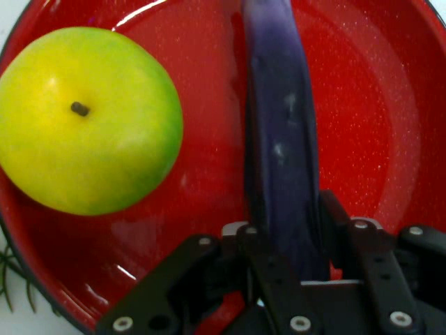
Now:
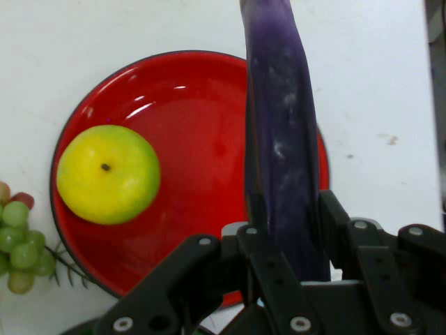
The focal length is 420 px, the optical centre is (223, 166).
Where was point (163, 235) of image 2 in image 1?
[184, 227]
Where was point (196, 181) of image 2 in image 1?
[238, 138]
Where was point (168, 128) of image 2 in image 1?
[190, 46]
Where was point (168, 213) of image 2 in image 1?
[192, 189]
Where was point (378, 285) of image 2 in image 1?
on the gripper
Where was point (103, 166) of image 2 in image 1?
[75, 107]
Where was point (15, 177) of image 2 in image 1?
out of view
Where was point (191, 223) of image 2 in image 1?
[231, 208]
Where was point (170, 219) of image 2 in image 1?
[195, 200]
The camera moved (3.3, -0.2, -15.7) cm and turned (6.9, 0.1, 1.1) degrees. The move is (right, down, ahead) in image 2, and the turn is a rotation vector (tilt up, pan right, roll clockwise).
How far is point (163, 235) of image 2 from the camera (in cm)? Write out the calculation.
In image 1: (184, 227)
Lens distortion: small
With the camera's turn undone = (184, 227) rotated by (-6.9, -0.1, -1.1) degrees = (184, 281)
Parallax in y = 281 - 235 = 46 px
Pixels from centre = 281 - 166 = 115 px
Depth = (focal length * move down - pixels from centre * move ahead) / parallax = (420 * (-0.2) - 115 * (-15.7)) / 46 = (-84 - (-1805.5)) / 46 = 1721.5 / 46 = 37.4 cm
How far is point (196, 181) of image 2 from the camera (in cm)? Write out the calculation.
In image 1: (238, 138)
Lens distortion: small
With the camera's turn undone = (238, 138) rotated by (-6.9, -0.1, -1.1) degrees = (237, 188)
Parallax in x = 237 - 196 = 41 px
Pixels from centre = 237 - 223 = 14 px
Depth = (focal length * move right - pixels from centre * move ahead) / parallax = (420 * 3.3 - 14 * (-15.7)) / 41 = (1386 - (-219.8)) / 41 = 1605.8 / 41 = 39.2 cm
